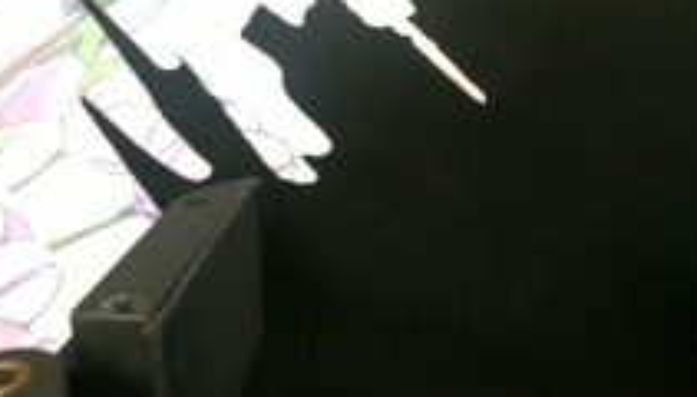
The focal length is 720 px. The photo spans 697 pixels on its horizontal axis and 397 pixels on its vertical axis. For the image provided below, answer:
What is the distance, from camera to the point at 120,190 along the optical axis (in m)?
0.115

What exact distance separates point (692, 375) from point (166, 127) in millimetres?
85

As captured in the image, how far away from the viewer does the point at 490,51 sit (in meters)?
0.120

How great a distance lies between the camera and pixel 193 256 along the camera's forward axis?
76mm

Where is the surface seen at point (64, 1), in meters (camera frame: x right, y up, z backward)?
(-0.048, 0.033, -0.124)

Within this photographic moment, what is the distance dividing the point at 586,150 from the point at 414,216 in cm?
2.6

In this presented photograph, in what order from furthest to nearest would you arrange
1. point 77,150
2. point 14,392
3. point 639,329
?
point 77,150 → point 639,329 → point 14,392

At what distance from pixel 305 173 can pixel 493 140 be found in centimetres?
3.0

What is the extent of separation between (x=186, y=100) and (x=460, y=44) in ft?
0.152

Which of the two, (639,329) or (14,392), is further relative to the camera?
(639,329)

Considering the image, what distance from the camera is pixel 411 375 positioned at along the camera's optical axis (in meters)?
0.090

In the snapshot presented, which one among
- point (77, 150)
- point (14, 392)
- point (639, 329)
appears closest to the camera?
point (14, 392)

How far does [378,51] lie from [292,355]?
0.054 metres

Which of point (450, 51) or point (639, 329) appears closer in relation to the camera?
point (639, 329)

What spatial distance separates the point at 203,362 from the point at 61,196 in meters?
0.052

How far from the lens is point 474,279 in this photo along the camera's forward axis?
9.2 cm

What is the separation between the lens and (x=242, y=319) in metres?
0.086

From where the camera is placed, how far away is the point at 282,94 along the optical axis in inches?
4.66

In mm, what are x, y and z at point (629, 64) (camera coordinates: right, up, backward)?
(46, 22, -113)

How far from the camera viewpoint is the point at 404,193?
96 mm

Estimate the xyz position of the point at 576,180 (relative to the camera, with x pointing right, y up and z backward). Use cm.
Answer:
(3.1, 0.2, -9.5)

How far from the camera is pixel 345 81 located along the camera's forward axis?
0.390 feet
